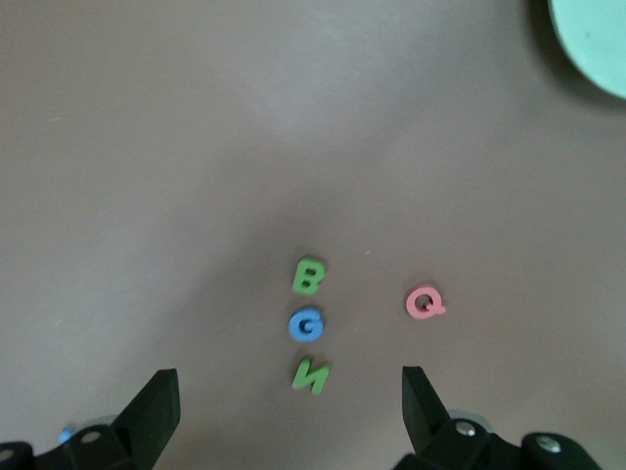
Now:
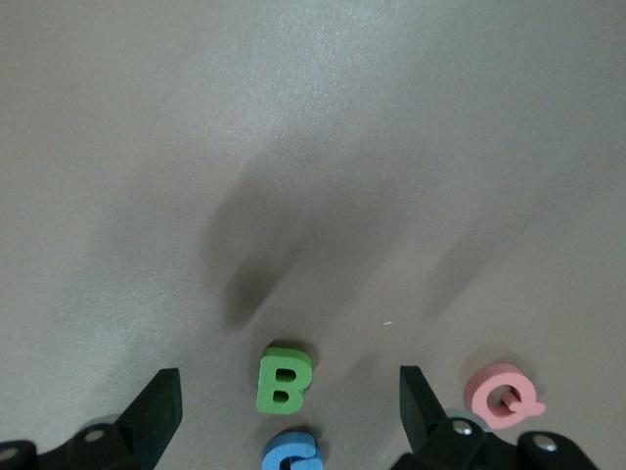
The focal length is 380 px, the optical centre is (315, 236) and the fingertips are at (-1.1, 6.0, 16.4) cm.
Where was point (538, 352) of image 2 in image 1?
[445, 279]
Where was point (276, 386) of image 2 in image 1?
[304, 278]
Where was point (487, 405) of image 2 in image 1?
[415, 305]
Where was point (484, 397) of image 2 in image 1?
[413, 300]
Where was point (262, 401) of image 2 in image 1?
[295, 285]
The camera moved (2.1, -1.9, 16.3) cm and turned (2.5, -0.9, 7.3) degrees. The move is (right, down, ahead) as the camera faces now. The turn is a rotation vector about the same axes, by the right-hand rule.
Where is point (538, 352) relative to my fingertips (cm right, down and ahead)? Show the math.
In image 1: (445, 279)
Lens distortion: small
Without the rotation = (445, 279) rotated by (-2.5, 0.9, -7.3) degrees = (458, 279)
Parallax in x = 458 - 538 = -80 px
Pixels from centre = 458 - 315 = 143 px
Depth = (focal length × move right - pixels from centre × move ahead) / parallax = (380 × 2.1 - 143 × 16.3) / (-80) = (798 - 2330.9) / (-80) = -1532.9 / (-80) = 19.2 cm
Right of the camera ≈ 11.5 cm
Down from the camera ≈ 5.9 cm
From the fingertips = (right, down, depth) - fingertips = (11.5, 5.9, 19.2) - (-1.1, 6.0, 16.4) = (12.6, -0.1, 2.8) cm
Between the fingers? no
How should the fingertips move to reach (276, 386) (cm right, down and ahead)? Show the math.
In image 1: (304, 278)
Lens distortion: small
Without the rotation = (304, 278) rotated by (-2.5, 0.9, -7.3) degrees = (316, 296)
Parallax in y = 296 - 386 = -90 px
Pixels from centre = 296 - 236 = 60 px
Depth = (focal length × move down - pixels from centre × move ahead) / parallax = (380 × (-1.9) - 60 × 16.3) / (-90) = (-722 - 978) / (-90) = -1700 / (-90) = 18.9 cm
Right of the camera = (x - centre x) × depth / focal length = (276 - 315) × 18.9 / 380 = -1.9 cm
Down from the camera = (y - centre y) × depth / focal length = (386 - 236) × 18.9 / 380 = 7.5 cm
From the fingertips = (right, down, depth) - fingertips = (-1.9, 7.5, 18.9) - (-1.1, 6.0, 16.4) = (-0.8, 1.5, 2.5) cm
Between the fingers? no
